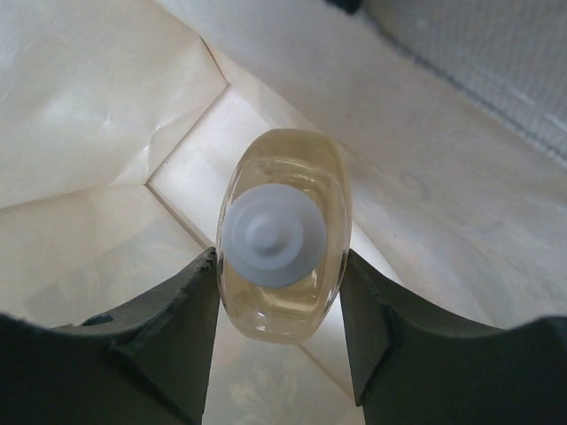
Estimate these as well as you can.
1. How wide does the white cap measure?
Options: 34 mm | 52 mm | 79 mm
34 mm
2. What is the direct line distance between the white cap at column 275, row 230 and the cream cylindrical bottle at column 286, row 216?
6 mm
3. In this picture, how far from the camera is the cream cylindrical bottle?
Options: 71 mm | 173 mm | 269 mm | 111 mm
111 mm
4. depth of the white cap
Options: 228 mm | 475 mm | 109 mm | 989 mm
109 mm
